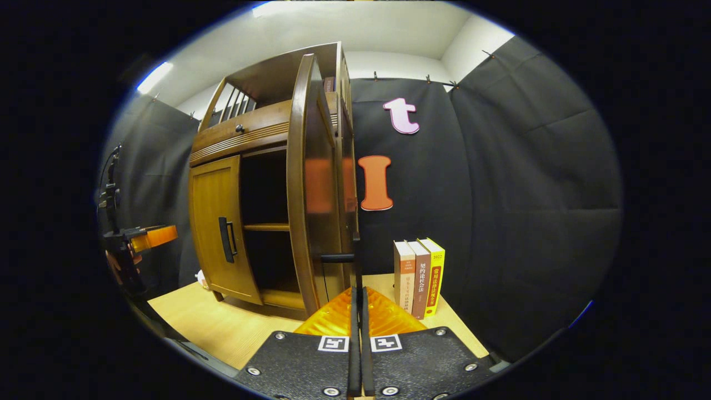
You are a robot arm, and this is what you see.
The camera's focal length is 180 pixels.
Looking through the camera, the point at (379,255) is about 96.4 centimetres away.
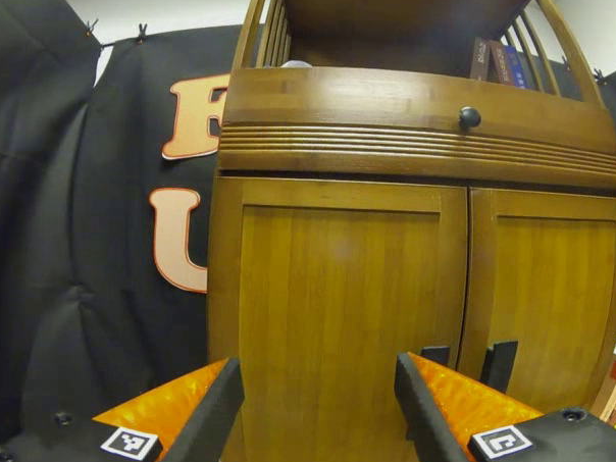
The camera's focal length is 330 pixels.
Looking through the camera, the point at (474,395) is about 9.9 centimetres away.
